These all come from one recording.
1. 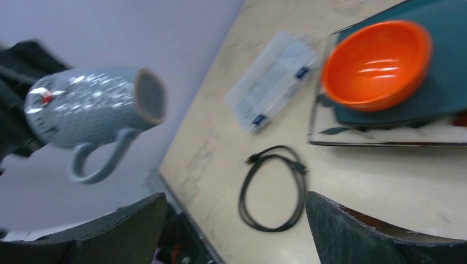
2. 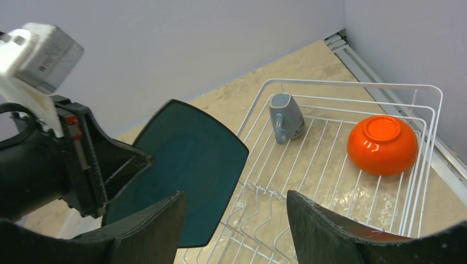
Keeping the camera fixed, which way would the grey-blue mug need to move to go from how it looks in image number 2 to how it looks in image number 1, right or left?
left
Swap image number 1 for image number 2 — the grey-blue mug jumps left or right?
right
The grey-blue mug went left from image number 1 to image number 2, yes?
no
